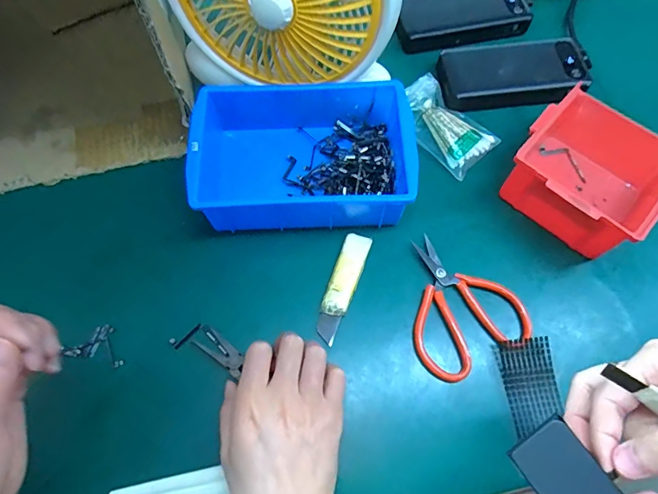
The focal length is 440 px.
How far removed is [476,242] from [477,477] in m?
0.203

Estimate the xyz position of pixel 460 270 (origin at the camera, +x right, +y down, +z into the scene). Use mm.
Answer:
(123, 22, 409)

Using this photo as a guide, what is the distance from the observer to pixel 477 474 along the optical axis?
346 mm

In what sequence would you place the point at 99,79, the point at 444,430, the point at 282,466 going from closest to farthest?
1. the point at 282,466
2. the point at 444,430
3. the point at 99,79

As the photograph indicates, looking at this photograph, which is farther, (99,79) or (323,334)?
(99,79)

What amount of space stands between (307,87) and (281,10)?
0.078m

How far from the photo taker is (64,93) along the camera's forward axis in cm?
50.0

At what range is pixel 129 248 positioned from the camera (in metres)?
0.422

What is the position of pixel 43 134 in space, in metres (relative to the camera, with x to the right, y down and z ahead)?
(-0.308, -0.121, 0.473)

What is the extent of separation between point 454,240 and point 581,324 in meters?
0.132

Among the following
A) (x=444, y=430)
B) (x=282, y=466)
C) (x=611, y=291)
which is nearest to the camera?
(x=282, y=466)

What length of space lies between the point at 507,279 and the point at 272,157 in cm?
25.7

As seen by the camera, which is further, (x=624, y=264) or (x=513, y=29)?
(x=513, y=29)

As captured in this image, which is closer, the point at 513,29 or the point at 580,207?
the point at 580,207

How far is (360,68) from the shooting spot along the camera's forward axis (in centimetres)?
42.3

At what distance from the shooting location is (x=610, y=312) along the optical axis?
39.1 cm

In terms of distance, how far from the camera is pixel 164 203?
430 mm

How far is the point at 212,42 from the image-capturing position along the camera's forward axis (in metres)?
0.430

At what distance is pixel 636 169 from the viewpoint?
17.21 inches

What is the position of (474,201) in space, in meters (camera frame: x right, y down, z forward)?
(0.146, -0.045, 0.438)

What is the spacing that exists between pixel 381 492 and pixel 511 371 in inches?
5.79

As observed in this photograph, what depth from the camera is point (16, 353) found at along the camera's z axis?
24.6cm

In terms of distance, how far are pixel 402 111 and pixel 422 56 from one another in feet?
0.538
